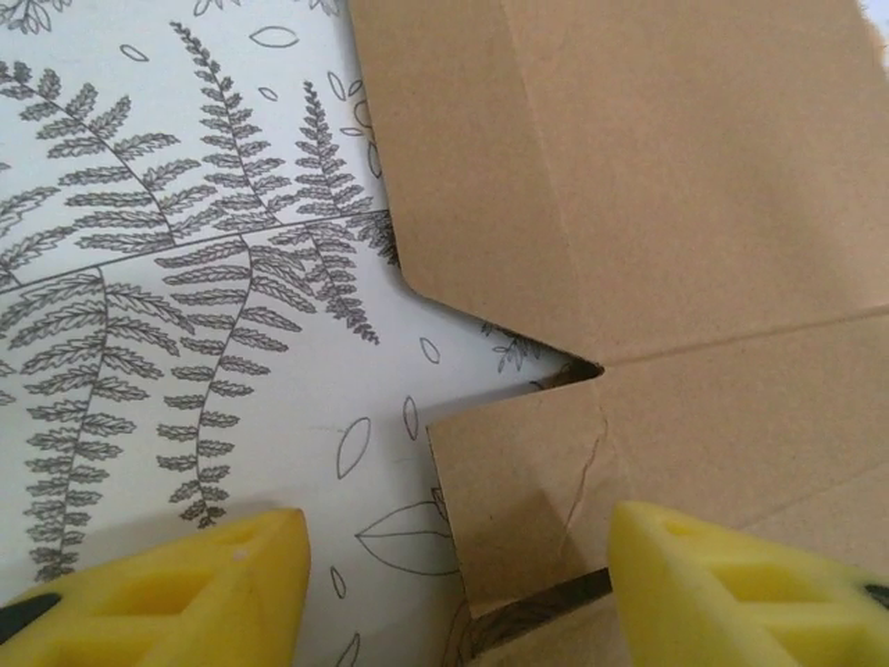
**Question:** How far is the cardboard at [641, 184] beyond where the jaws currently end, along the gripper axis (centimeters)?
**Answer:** About 8.2 cm, forward only.

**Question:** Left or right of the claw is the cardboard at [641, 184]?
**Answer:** Right, I think.

